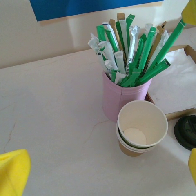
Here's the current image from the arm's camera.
Input: Give me the depth of the pink cup at pixel (125, 100). In millimeters, please. Return JSON.
Output: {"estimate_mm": 326}
Input: Say whether the loose black lid at pixel (194, 131) is located less than 180 millimeters from the camera that shot this. Return JSON.
Output: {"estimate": false}
Input: The surface at (32, 21) is less than 300 millimeters from camera, true? Return JSON.
Output: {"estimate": false}
Input: I'm checking: the surface at (19, 18) further than 1000 millimeters from the camera? Return JSON.
Output: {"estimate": false}
Input: Looking at this photo, what's the depth of the surface at (64, 177)? In millimeters, please. Return JSON.
Output: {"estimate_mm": 354}
Input: What's the depth of the surface at (111, 181) in this frame? In millimeters, please. Return JSON.
Output: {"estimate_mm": 346}
Input: depth of the surface at (55, 119)
In millimeters, please. Return JSON.
Output: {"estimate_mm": 434}
Input: quick q: the surface at (129, 99) farther from cam than the surface at (28, 123)? Return JSON.
Output: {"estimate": false}
